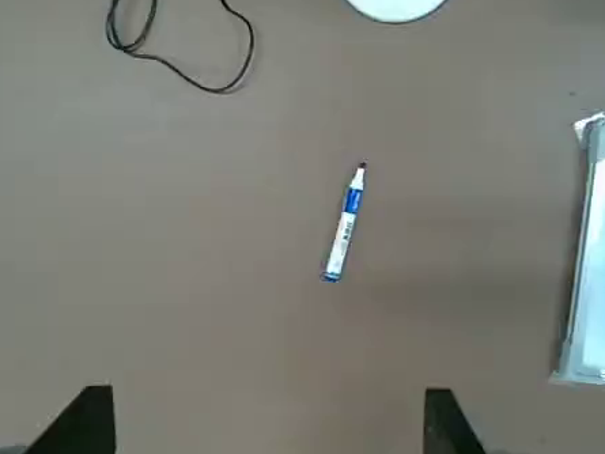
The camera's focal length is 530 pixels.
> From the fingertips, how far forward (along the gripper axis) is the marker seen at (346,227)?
Approximately 43.4 cm.
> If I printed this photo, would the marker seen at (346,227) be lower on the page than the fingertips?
No.
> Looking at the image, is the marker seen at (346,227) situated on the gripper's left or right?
My answer: right.
